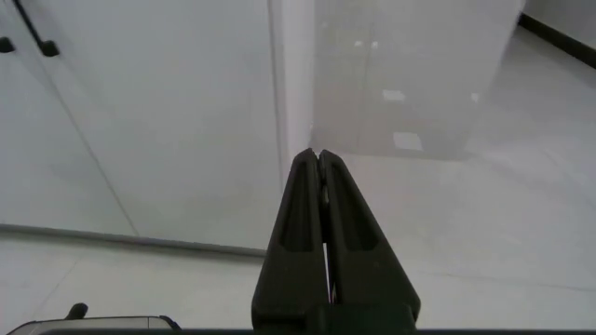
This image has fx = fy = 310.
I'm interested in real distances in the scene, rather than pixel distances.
Q1. distance from pixel x=200, y=252 to pixel x=20, y=97? A rough figure will do. Don't use digits.
A1. Fifty-two centimetres.

Q2. Say which is nearer to the lens: pixel x=204, y=264 or pixel x=368, y=82.
A2. Pixel x=204, y=264.

Q3. Judging from the image, how far is pixel x=368, y=25 from pixel x=204, y=264? A rough figure will do. Don't use digits.
A3. Eighty-three centimetres.

Q4. Tell which is farther away: pixel x=368, y=25 or pixel x=20, y=97.
A4. Pixel x=368, y=25.

